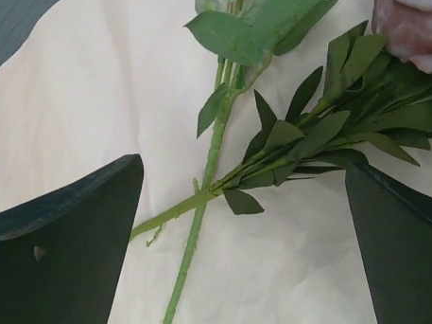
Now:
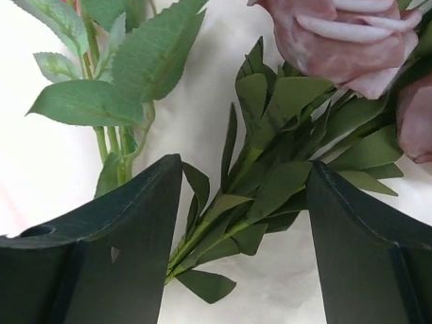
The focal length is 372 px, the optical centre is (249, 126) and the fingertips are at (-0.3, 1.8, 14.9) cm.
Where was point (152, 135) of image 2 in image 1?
[257, 84]
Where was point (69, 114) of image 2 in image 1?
[209, 38]
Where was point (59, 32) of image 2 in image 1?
out of view
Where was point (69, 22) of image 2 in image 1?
out of view
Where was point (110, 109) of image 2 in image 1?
[238, 45]
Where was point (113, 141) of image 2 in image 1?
[227, 76]
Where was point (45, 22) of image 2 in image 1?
out of view
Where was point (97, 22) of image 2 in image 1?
out of view
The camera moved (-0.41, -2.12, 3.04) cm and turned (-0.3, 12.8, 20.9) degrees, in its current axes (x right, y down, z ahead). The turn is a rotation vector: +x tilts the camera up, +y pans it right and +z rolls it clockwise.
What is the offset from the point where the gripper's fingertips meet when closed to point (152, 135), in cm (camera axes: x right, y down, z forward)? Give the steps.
In image 1: (257, 84)
Lens distortion: small
With the camera's turn undone = (257, 84) rotated by (0.3, -12.8, -20.9) degrees = (158, 96)
Shift in y = 96 − 135 = -39 px
Pixels from centre = 96 − 126 = -30 px
Depth = (focal length × move down − pixels from centre × move ahead) ÷ shift = (372 × (-2.12) − (-30) × 3.04) ÷ (-39) = (-788.64 − (-91.2)) ÷ (-39) = -697.44 ÷ (-39) = 17.9 cm
Right of the camera = (x − centre x) × depth ÷ focal length = (152 − 249) × 17.9 ÷ 372 = -4.7 cm
Down from the camera = (y − centre y) × depth ÷ focal length = (135 − 126) × 17.9 ÷ 372 = 0.4 cm
Offset = (right, down, depth) − fingertips = (-4.7, 0.4, 17.9) − (-0.3, 1.8, 14.9) = (-4.4, -1.4, 3.0) cm
Would closing now pinch that exact spot? no
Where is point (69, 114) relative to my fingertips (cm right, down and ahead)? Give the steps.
In image 1: (209, 38)
Lens distortion: small
With the camera's turn undone = (209, 38) rotated by (0.3, -12.8, -20.9) degrees = (91, 68)
Shift in y = 68 − 114 = -46 px
Pixels from centre = 68 − 126 = -58 px
Depth = (focal length × move down − pixels from centre × move ahead) ÷ shift = (372 × (-2.12) − (-58) × 3.04) ÷ (-46) = (-788.64 − (-176.32)) ÷ (-46) = -612.32 ÷ (-46) = 13.3 cm
Right of the camera = (x − centre x) × depth ÷ focal length = (69 − 249) × 13.3 ÷ 372 = -6.4 cm
Down from the camera = (y − centre y) × depth ÷ focal length = (114 − 126) × 13.3 ÷ 372 = -0.4 cm
Offset = (right, down, depth) − fingertips = (-6.4, -0.4, 13.3) − (-0.3, 1.8, 14.9) = (-6.1, -2.2, -1.6) cm
Would closing now pinch that exact spot? no
